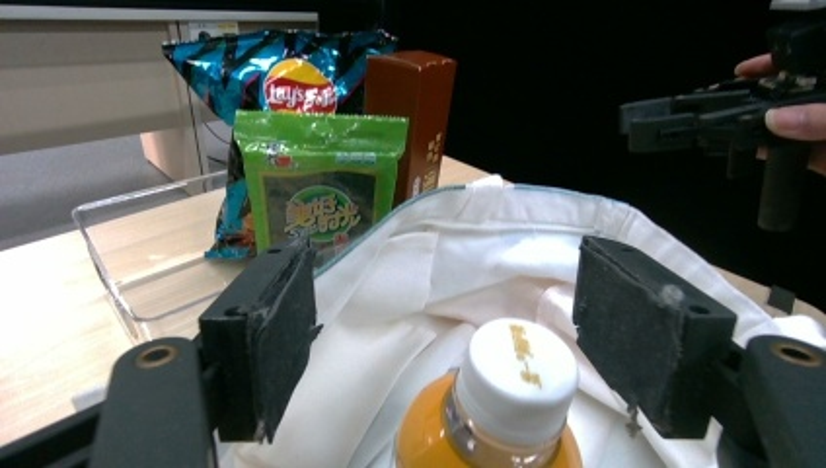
[request] How wide should I open the fingers to get around the white cap at x=517, y=379 in mm?
[reply] Something like 29mm.
[request] Order the bottle at x=486, y=418 and the crinkly green seaweed snack packet at x=320, y=156 by distance to the camera: which is closest?
[reply] I'd say the bottle.
[request] Looking at this photo, what's the depth of the white cap at x=517, y=379 in mm?
[reply] Depth: 107mm.
